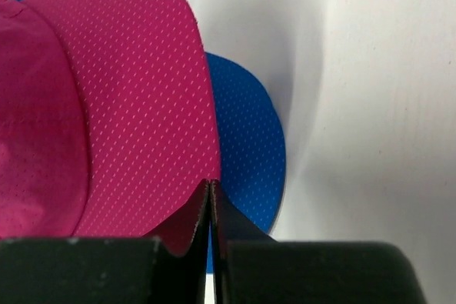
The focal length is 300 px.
### To tow the pink hat at (91,138) farther from the blue brim at (248,121), which way should the robot drag it, left or right?
Left.

### In the camera's view, should the gripper head left or right to get from the pink hat at (91,138) to the blue brim at (248,121)?
Right.

### To close the horizontal gap between the pink brim at (125,28) and the gripper by moving only the pink brim at (125,28), should it be shifted right or left?
Right.

### With pixel rows counted downward from the top edge, which has the smaller row number, the pink hat at (91,138) or the pink brim at (125,28)?
The pink brim.

### If a wipe transition reveals the image starting from the left edge, is the gripper revealed before or after the pink brim at (125,28)?
After.

